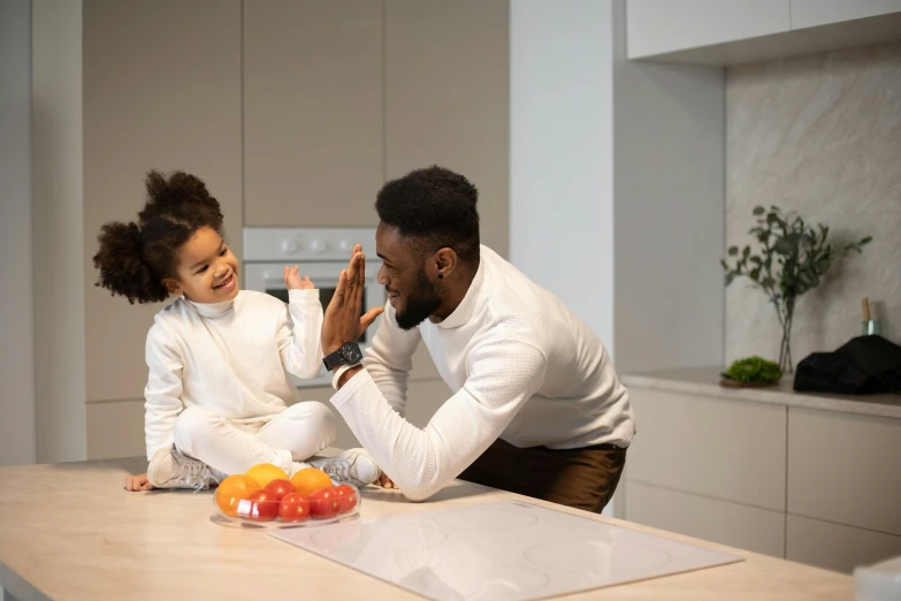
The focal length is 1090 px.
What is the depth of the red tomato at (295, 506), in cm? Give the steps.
Endpoints: (278, 508), (310, 507)
True span ≈ 5.0 cm
Span in pixels = √((310 - 278)² + (508 - 507)²) = 32 px
Distance = focal length × true span / span in pixels = 1090 × 5.0 / 32 = 170.3 cm
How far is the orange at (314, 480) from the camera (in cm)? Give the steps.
Endpoints: (294, 488), (328, 475)
True span ≈ 6.1 cm
Span in pixels = √((328 - 294)² + (488 - 475)²) = 36 px
Distance = focal length × true span / span in pixels = 1090 × 6.1 / 36 = 184.7 cm
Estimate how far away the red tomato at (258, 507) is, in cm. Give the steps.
Endpoints: (237, 506), (278, 506)
True span ≈ 6.4 cm
Span in pixels = 278 - 237 = 41 px
Distance = focal length × true span / span in pixels = 1090 × 6.4 / 41 = 170.1 cm
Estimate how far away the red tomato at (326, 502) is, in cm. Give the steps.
Endpoints: (324, 488), (324, 518)
True span ≈ 4.9 cm
Span in pixels = 518 - 488 = 30 px
Distance = focal length × true span / span in pixels = 1090 × 4.9 / 30 = 178.0 cm
